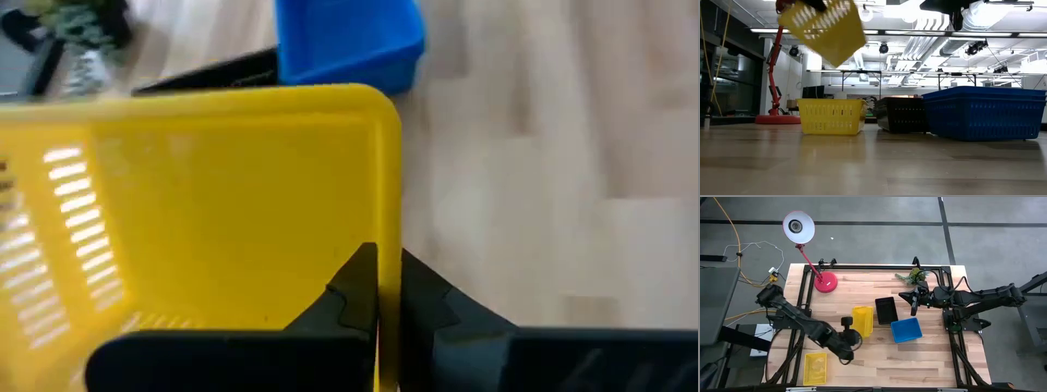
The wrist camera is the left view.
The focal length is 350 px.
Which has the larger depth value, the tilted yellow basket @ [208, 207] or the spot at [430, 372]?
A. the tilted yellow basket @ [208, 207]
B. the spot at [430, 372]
A

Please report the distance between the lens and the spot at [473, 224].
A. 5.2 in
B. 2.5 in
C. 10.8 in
C

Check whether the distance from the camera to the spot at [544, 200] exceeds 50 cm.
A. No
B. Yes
A

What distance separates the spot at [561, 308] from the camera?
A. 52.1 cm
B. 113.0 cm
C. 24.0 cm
C

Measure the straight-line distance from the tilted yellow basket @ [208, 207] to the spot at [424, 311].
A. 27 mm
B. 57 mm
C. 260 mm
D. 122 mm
D

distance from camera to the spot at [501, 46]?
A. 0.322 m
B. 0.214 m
A

